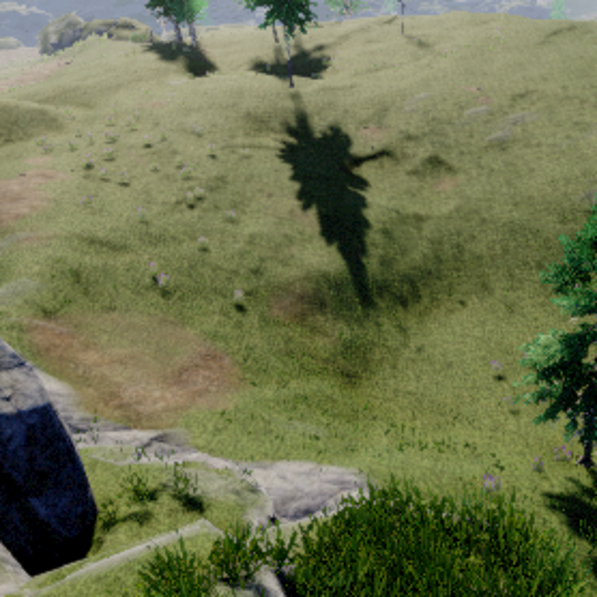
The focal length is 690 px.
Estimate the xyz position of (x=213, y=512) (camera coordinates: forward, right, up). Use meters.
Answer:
(13.95, -1.69, -4.30)

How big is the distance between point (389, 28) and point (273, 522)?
2287 inches

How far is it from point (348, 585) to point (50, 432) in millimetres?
7016

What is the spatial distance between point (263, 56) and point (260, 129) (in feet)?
64.9

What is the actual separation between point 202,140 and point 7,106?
15.4 metres

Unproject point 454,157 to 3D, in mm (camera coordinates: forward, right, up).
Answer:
(41579, 9542, 8600)

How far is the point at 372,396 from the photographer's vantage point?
94.1 ft

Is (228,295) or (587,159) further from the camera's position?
(587,159)

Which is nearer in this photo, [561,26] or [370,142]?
[370,142]

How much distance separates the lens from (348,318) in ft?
105

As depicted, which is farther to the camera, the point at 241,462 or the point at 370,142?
the point at 370,142

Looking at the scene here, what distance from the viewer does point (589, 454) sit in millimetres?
21561

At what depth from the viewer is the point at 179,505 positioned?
46.1 feet

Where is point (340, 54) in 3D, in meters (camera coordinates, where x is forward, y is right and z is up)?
(59.84, 3.74, 21.37)

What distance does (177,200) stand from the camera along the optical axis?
3777 centimetres

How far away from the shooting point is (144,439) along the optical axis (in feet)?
71.0

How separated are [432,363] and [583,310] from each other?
12.7 m

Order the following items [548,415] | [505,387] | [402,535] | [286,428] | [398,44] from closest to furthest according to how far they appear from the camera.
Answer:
1. [402,535]
2. [548,415]
3. [286,428]
4. [505,387]
5. [398,44]

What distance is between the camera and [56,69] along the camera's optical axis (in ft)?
226

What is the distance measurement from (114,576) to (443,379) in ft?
71.1

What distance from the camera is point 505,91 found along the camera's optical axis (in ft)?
150

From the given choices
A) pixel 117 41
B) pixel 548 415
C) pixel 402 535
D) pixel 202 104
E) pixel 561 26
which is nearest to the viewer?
pixel 402 535

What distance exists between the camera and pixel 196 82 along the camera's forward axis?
52.9 metres
